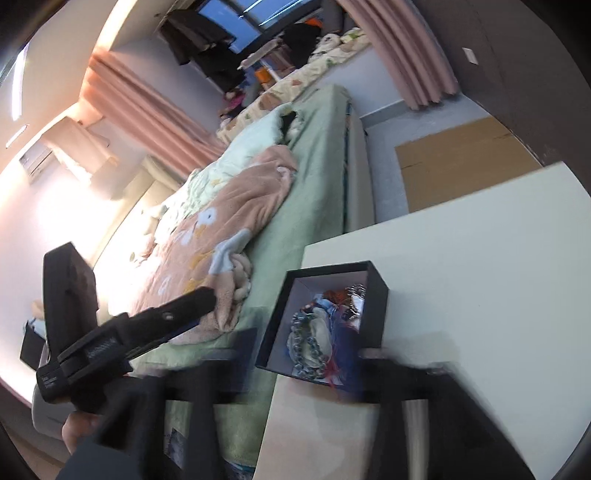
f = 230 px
measured depth of point (284, 164): 593 millimetres
point (313, 161) depth from viewpoint: 591 millimetres
d_depth(point (445, 127), point (334, 148)): 260 millimetres
depth reading for point (255, 252): 478 millimetres
viewer distance to point (401, 143): 1127 millimetres
point (323, 260) distance from lens: 331 millimetres
